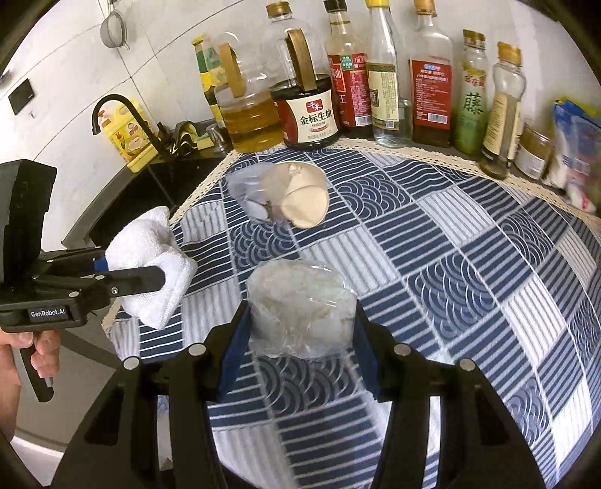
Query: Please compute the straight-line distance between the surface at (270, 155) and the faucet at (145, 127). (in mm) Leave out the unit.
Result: 454
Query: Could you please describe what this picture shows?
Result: Black grippers are positioned around a kitchen counter covered with a blue and white cloth, where a clear plastic bag with pale contents lies in front of a row of bottles, while a gripper on the left holds a white cloth near a sink.
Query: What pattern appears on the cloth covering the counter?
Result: The cloth has a blue and white patchwork pattern of squares filled with stripes and wave-like arcs.
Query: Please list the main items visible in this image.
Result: Bottles, faucet, sink, white cloth, plastic-wrapped items, tablecloth, grippers, hand
